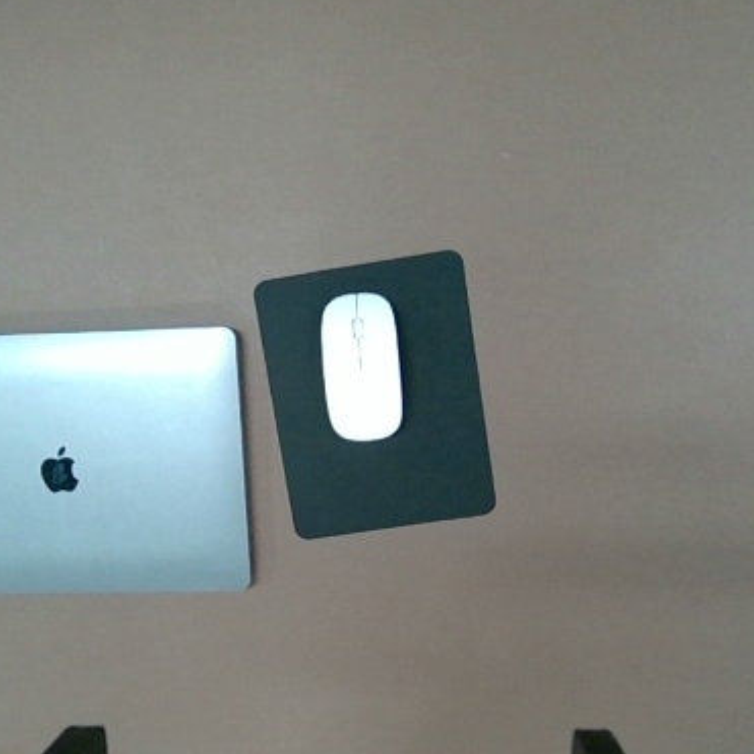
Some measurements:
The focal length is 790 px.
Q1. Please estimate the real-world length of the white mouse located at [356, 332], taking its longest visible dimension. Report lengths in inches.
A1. 4.4

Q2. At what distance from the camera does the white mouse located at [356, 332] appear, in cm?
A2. 59.6

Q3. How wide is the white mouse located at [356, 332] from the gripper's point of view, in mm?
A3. 59

